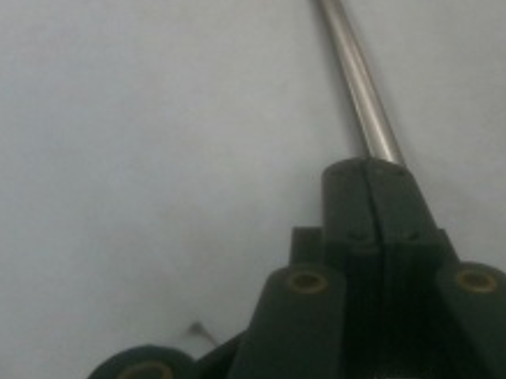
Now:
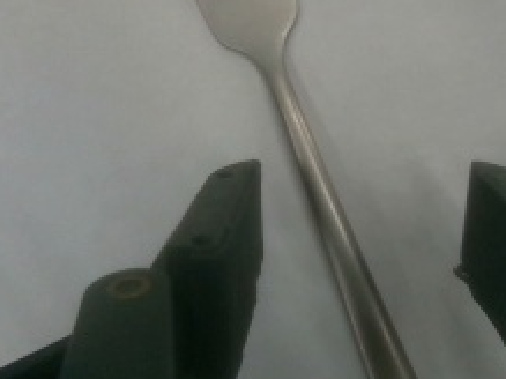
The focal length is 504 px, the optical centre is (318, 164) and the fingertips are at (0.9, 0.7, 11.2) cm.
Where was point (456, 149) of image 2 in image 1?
out of view
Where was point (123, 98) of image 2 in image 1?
[163, 18]
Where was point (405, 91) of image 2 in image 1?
[461, 6]
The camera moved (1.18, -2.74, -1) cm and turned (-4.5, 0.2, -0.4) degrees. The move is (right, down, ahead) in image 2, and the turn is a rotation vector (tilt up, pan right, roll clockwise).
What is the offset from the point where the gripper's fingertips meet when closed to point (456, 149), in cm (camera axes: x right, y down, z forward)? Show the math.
Same point in image 1: out of view, so can't triangulate
Depth by eye ~ 12.2 cm
Right of the camera = (x - centre x) * depth / focal length = (456 - 318) * 12.2 / 504 = 3.3 cm
Down from the camera = (y - centre y) * depth / focal length = (149 - 164) * 12.2 / 504 = -0.4 cm
From the fingertips = (right, down, depth) - fingertips = (3.3, -0.4, 12.2) - (0.9, 0.7, 11.2) = (2.4, -1.1, 1.0) cm
Between the fingers? maybe
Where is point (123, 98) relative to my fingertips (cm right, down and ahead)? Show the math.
Same point in image 1: (163, 18)
Lens distortion: small
Corrected for the turn = (163, 18) rotated by (4.5, -0.2, 0.4) degrees = (158, -27)
Parallax in y = -27 - 98 = -125 px
Pixels from centre = -27 - 164 = -191 px
Depth = (focal length * move down - pixels from centre * move ahead) / parallax = (504 * (-2.74) - (-191) * (-1)) / (-125) = (-1380.96 - 191) / (-125) = -1571.96 / (-125) = 12.6 cm
Right of the camera = (x - centre x) * depth / focal length = (123 - 318) * 12.6 / 504 = -4.9 cm
Down from the camera = (y - centre y) * depth / focal length = (98 - 164) * 12.6 / 504 = -1.7 cm
From the fingertips = (right, down, depth) - fingertips = (-4.9, -1.7, 12.6) - (0.9, 0.7, 11.2) = (-5.8, -2.4, 1.4) cm
Between the fingers? no
